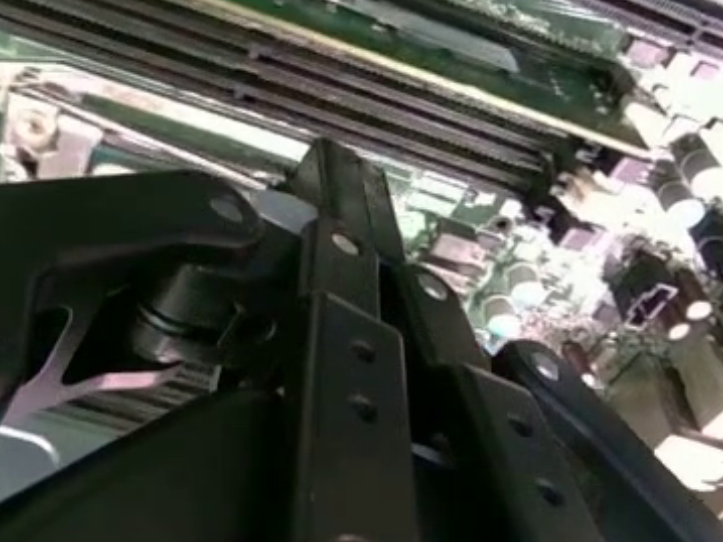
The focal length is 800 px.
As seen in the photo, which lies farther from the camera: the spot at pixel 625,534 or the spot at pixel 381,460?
The spot at pixel 625,534.
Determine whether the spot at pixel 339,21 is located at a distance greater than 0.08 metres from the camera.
Yes.
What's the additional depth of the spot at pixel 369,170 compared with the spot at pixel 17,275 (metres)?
0.075 metres.
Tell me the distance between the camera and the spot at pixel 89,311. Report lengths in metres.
0.098 metres.
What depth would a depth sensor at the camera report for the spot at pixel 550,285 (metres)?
0.218 metres.
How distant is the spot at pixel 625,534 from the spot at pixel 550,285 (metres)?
0.116 metres.
